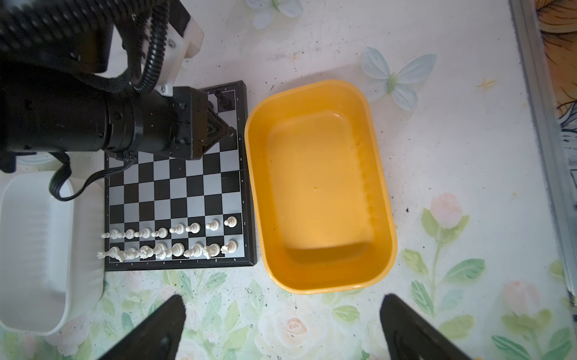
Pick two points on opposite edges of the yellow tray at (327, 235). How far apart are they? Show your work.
True size ~ 24.4 cm
Edge pixels: (297, 88), (338, 290)
Apparent size = sqrt((338 - 297)**2 + (290 - 88)**2) = 206 px
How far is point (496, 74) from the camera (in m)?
0.285
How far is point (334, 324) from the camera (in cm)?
30.1
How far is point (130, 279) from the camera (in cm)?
37.0
